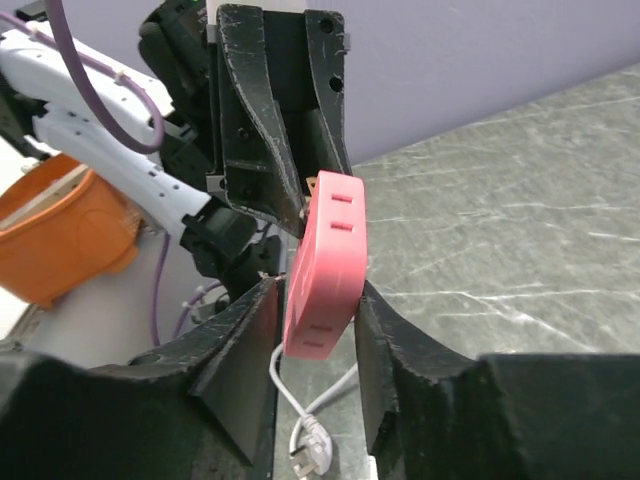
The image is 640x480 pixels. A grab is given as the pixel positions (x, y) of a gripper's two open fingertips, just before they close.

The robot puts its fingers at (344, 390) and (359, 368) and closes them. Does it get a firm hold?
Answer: No

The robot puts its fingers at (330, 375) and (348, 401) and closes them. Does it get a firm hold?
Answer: Yes

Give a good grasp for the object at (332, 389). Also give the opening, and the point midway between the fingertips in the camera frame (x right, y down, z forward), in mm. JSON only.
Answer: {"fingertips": [[331, 376], [342, 403]], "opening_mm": 33, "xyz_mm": [9, 153, 396]}

